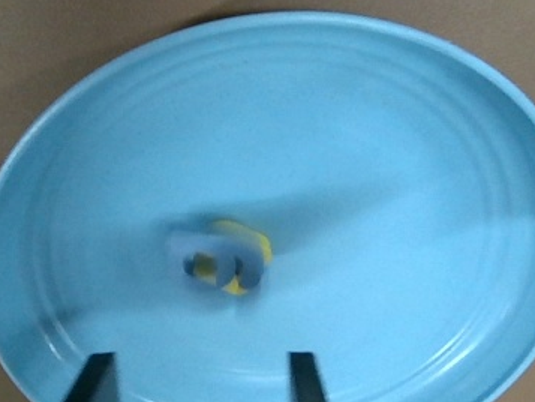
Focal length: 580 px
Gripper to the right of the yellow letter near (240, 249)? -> no
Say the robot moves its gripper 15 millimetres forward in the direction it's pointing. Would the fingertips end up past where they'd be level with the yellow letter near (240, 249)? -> no
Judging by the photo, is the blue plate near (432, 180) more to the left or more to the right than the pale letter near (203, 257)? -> right
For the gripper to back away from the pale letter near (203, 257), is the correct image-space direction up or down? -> down
